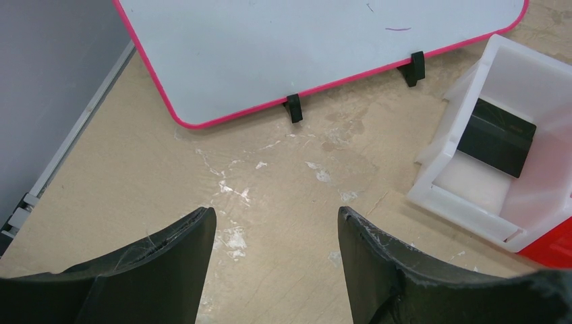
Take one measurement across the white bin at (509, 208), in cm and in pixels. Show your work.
True size ≈ 18.5 cm
Edges: (474, 232), (551, 58)
Size in the image = √((551 - 474)² + (232 - 58)²) = 190 px
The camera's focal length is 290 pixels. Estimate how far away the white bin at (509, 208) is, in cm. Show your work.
Depth = focal length · true size / size in the image = 290 · 18.5 / 190 = 28.2 cm
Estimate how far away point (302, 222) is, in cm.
32.4
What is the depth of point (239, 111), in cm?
32.8
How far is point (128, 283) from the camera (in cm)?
6.8
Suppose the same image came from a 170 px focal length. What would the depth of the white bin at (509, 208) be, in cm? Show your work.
Depth = focal length · true size / size in the image = 170 · 18.5 / 190 = 16.6 cm
